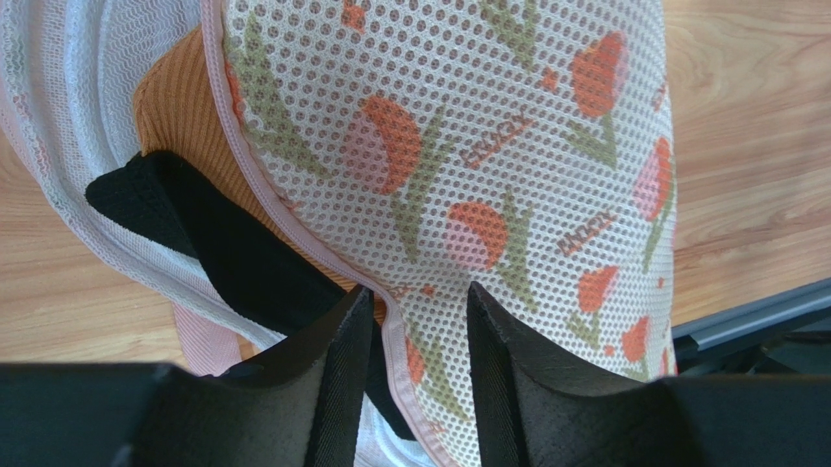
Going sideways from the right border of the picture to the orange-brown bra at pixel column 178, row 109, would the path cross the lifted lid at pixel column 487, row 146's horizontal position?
yes
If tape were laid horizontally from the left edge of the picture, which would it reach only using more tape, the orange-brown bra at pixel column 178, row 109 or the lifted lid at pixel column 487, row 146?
the lifted lid
